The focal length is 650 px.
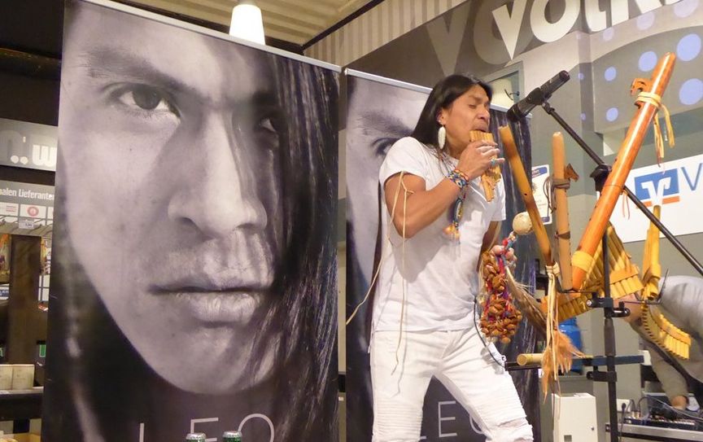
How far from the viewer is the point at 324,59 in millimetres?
6367

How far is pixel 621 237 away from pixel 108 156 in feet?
9.17

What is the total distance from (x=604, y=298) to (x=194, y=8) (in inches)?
197

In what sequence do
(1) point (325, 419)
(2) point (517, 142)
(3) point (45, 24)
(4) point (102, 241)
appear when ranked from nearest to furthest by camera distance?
1. (4) point (102, 241)
2. (1) point (325, 419)
3. (2) point (517, 142)
4. (3) point (45, 24)

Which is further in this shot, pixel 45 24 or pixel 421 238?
pixel 45 24

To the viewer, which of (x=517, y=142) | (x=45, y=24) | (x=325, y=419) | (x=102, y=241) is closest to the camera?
(x=102, y=241)

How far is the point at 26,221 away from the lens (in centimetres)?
507

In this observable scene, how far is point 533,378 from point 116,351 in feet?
6.60

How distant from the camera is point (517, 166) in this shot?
6.98ft

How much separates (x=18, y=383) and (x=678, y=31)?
163 inches

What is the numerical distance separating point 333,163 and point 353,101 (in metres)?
0.30

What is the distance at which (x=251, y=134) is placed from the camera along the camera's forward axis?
7.75 feet

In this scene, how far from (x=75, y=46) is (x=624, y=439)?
9.95 feet

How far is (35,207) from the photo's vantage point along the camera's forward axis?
16.7ft

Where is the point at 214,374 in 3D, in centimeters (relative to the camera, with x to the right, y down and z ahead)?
(-46, 51, 218)

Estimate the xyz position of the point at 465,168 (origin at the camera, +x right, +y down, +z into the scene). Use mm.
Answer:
(355, -164, 2018)

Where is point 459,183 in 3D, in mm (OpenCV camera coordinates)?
(325, -113, 1964)

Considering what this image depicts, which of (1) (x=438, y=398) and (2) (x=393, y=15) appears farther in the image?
(2) (x=393, y=15)

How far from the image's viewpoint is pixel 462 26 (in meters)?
4.74

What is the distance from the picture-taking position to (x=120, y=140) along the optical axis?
2090mm

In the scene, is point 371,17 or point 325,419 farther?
point 371,17

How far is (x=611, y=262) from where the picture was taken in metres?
2.18

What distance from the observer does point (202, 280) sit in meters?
2.19
